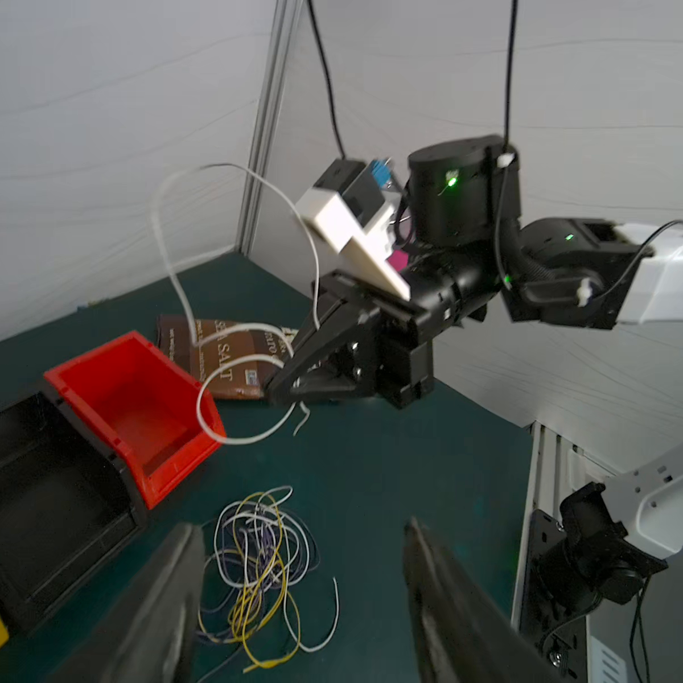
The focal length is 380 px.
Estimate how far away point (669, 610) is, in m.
0.50
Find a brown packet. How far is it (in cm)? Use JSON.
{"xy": [242, 380], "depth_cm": 57.4}
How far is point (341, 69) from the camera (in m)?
0.69
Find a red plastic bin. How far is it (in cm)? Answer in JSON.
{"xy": [124, 387], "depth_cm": 52.7}
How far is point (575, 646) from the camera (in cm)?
42.4
